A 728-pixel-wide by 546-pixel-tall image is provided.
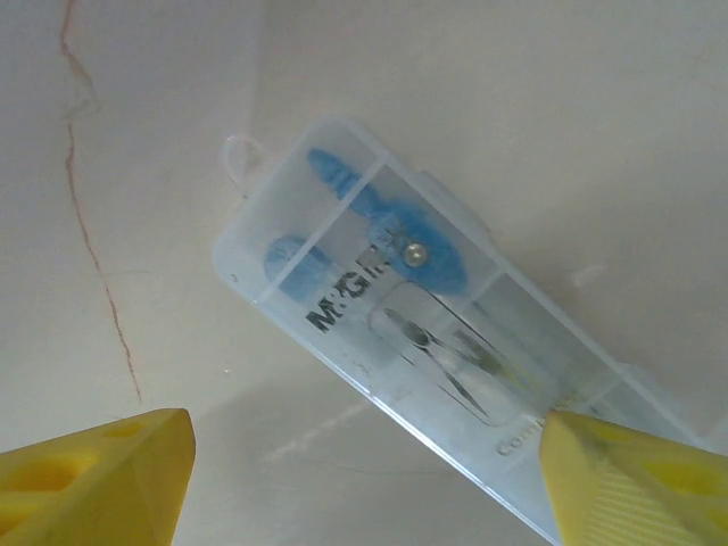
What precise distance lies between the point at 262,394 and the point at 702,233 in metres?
0.109

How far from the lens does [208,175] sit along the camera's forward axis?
10.0 cm

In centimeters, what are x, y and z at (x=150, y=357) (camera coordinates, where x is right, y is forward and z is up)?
(-5.5, 11.6, -2.2)

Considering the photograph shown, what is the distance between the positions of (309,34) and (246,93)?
1.8cm

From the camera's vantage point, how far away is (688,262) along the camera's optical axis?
0.320 feet

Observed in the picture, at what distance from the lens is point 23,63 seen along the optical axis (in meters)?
0.096

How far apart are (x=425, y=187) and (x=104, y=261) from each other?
7.9cm

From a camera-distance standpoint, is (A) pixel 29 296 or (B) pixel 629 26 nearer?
(B) pixel 629 26

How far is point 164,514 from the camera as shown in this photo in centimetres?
8.3

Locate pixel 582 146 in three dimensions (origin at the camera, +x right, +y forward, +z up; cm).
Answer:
(4.6, 9.2, 2.6)

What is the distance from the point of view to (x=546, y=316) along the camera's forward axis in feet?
0.325

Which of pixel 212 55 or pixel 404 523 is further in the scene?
pixel 404 523

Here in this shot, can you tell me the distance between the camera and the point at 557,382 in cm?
10.2

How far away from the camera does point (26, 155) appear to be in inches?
4.01

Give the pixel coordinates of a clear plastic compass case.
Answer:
[421,307]

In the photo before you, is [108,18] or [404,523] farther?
[404,523]

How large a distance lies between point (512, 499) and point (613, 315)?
0.165 feet

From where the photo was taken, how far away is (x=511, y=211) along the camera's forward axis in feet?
0.313
